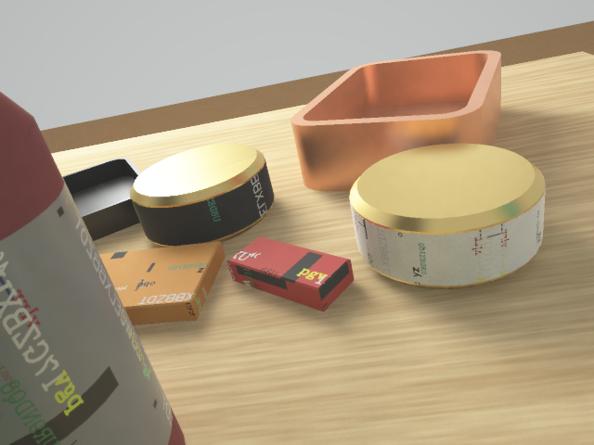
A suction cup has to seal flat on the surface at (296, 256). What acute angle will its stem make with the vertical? 0 deg
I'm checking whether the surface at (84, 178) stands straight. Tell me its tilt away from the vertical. 0 deg
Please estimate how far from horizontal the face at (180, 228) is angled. 90 deg
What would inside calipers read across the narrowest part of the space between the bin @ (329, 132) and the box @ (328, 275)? 76 millimetres
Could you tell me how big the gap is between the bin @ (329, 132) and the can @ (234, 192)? 23 millimetres
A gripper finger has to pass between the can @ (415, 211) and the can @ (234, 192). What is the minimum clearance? 64 millimetres
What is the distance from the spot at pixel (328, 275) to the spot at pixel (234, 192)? 87 millimetres
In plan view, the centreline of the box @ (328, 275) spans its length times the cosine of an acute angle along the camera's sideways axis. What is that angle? 38 deg
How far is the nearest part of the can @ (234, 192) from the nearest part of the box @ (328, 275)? 28 millimetres
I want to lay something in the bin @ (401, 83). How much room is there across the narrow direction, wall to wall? 101 millimetres
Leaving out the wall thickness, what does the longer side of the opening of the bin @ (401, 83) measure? 136 millimetres
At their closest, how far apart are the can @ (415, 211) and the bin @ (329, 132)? 8 millimetres
